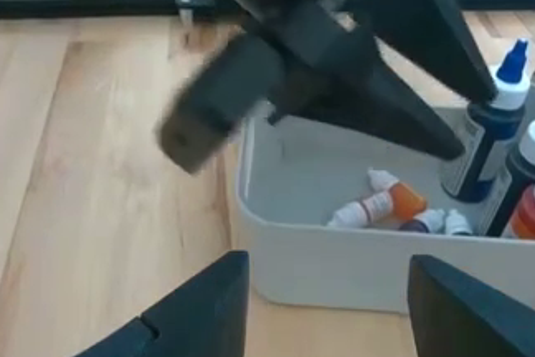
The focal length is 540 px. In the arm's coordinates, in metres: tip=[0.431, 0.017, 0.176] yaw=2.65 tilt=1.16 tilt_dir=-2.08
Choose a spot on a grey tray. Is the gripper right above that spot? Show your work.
Grey tray: pixel (311, 237)
Spot straight below the gripper: below the picture
Gap right in the picture ~ 0.004 m
Gap up in the picture ~ 0.101 m
Picture right, in the arm's axes = (cos(yaw), sin(yaw)) = (cos(2.65), sin(2.65)) = (-0.882, 0.472)
Picture up, in the arm's axes = (-sin(yaw), cos(yaw)) = (-0.472, -0.882)
Move = gap right * picture right + gap up * picture up = 0.004 * (-0.882, 0.472) + 0.101 * (-0.472, -0.882) = (-0.051, -0.087) m
Target = tip + move = (0.431, 0.017) + (-0.051, -0.087) = (0.380, -0.070) m
Distance to move = sqrt((-0.051)**2 + (-0.087)**2) = 0.101 m
Lined up (within 0.02 m)? 0.101 >= 0.02, so no
